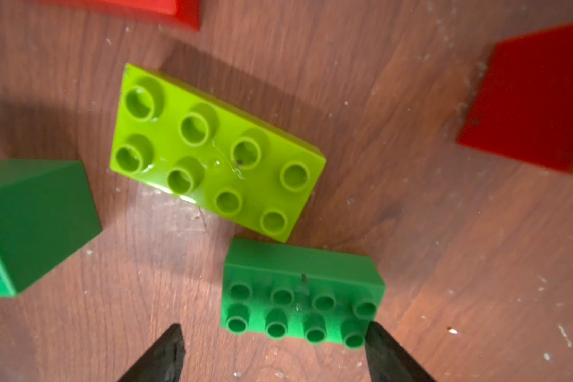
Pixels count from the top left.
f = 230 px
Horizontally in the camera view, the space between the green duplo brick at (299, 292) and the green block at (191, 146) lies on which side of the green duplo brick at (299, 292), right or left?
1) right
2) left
2) left
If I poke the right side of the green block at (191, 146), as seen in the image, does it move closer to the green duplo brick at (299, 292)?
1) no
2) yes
1) no
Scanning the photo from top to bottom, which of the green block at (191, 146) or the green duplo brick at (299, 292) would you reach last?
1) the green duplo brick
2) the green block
1) the green duplo brick
